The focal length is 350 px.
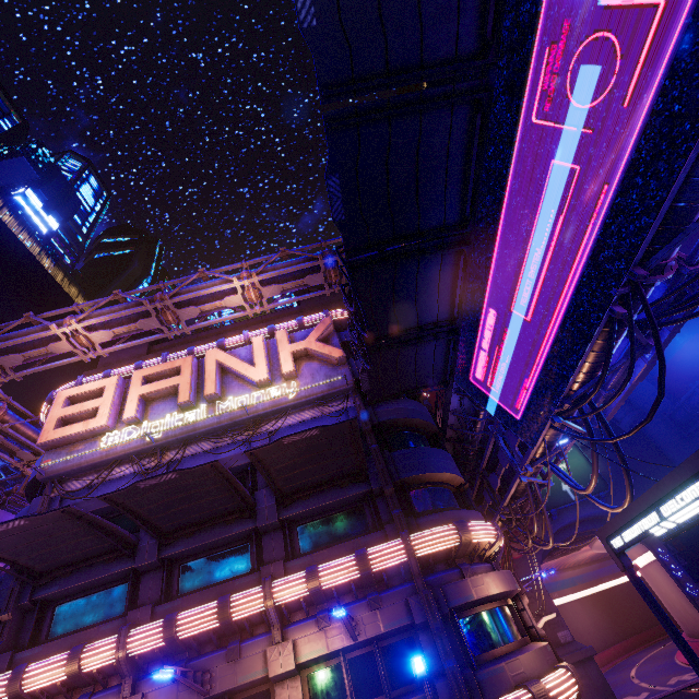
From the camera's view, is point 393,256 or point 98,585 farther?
point 98,585

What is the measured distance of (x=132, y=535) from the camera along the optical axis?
47.0 feet

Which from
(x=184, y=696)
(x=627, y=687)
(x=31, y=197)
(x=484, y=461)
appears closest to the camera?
(x=184, y=696)

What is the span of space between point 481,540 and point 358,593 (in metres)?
5.05

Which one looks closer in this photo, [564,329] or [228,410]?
[564,329]

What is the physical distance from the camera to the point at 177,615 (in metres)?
12.1

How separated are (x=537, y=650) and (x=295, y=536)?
30.6 ft

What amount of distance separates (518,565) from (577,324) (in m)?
29.9

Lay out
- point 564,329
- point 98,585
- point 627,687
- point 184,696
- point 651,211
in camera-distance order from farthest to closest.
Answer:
point 627,687 → point 98,585 → point 184,696 → point 564,329 → point 651,211

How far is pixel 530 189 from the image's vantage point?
28.9 ft

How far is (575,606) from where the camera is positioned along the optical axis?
181 ft

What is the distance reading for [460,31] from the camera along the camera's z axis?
804 centimetres

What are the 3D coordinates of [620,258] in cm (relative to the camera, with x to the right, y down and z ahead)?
(605, -203, 780)

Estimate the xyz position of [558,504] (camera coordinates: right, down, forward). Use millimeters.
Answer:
(19636, 14509, 32812)

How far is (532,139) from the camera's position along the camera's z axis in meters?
8.18

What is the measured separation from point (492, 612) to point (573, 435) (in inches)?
283

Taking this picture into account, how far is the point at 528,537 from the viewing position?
1906cm

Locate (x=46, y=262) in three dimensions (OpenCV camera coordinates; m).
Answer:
(-62.00, -17.76, 71.50)

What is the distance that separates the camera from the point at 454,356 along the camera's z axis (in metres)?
16.0

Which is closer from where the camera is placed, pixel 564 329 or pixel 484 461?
pixel 564 329

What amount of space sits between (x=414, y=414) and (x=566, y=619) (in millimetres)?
57927

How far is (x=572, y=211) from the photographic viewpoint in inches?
322

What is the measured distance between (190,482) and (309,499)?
16.3 ft
